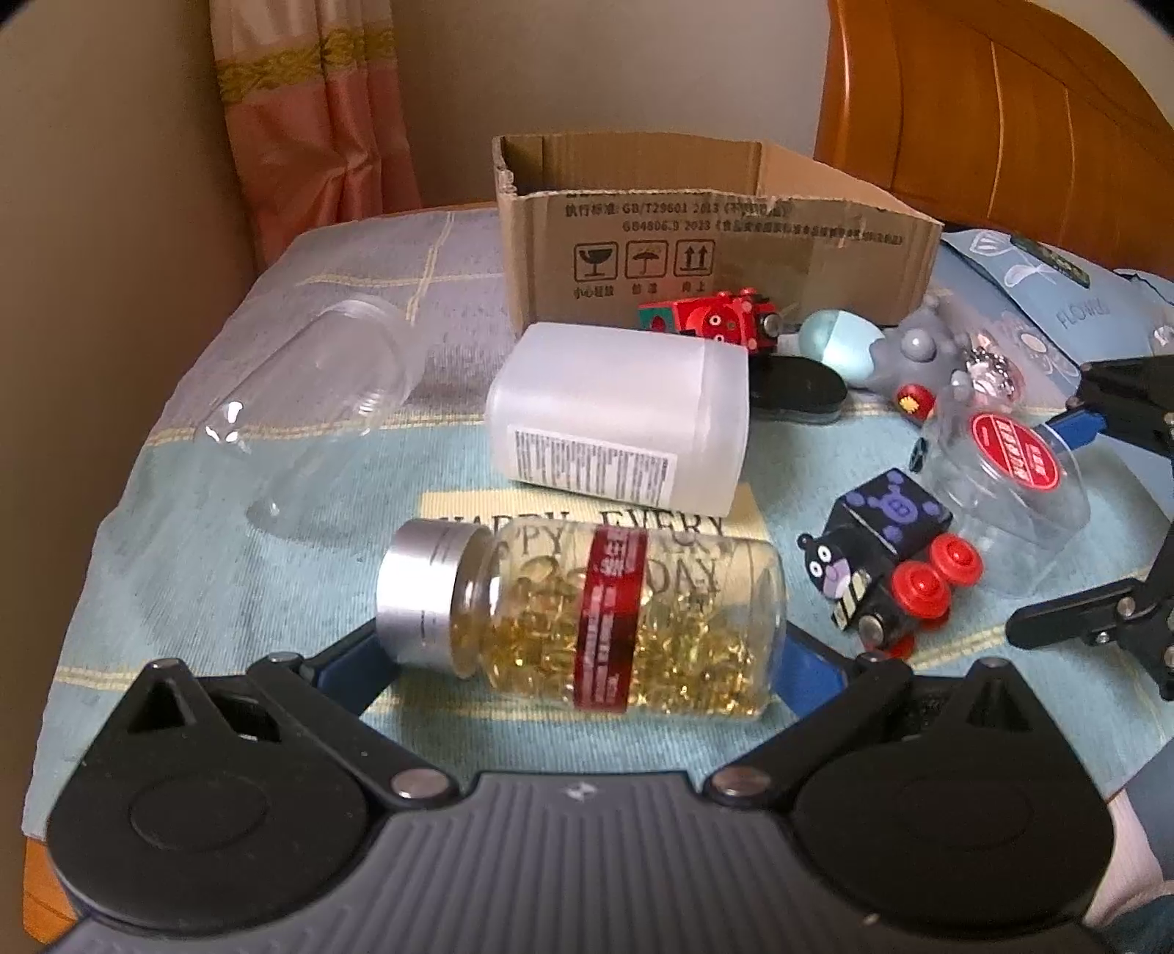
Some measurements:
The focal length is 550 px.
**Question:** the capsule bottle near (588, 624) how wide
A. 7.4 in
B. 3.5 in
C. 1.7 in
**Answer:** C. 1.7 in

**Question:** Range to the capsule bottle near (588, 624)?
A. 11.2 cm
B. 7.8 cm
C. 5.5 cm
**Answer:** A. 11.2 cm

